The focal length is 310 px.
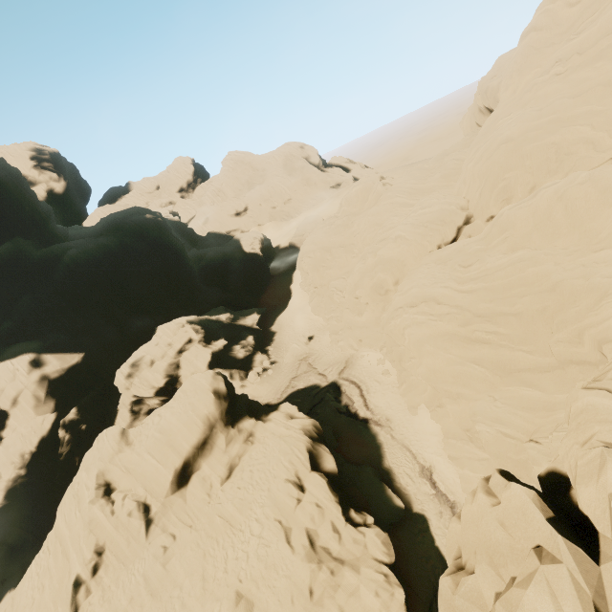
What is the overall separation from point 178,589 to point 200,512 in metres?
3.80

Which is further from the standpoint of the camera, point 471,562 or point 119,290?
point 119,290

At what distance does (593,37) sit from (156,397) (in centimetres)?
5345

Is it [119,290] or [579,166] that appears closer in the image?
[579,166]

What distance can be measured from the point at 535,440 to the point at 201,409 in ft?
71.0

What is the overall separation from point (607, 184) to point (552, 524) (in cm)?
1980

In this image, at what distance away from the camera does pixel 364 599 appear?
1485 cm

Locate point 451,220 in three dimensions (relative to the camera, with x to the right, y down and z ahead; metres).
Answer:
(13.25, -7.78, 27.81)

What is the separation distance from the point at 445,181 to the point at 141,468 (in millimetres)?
40558

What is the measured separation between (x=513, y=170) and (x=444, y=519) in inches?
1036

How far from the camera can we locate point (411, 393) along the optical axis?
27.7 meters

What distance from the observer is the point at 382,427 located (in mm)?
27719

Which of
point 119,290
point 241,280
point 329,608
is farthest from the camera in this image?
point 241,280

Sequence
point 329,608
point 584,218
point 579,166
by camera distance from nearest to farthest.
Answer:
point 329,608
point 584,218
point 579,166

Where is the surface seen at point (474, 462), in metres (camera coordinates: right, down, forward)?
(11.19, 10.37, 20.30)

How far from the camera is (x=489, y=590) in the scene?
5.22 meters

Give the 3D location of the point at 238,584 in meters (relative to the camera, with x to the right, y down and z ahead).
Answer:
(-3.48, 14.39, 15.80)

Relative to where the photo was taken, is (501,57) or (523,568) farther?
(501,57)

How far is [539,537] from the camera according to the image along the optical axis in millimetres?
4906

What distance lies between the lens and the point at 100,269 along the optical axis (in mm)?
49594

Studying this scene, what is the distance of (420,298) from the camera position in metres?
24.2

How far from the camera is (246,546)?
57.0 ft

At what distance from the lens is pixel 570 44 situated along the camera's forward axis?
78.7 feet
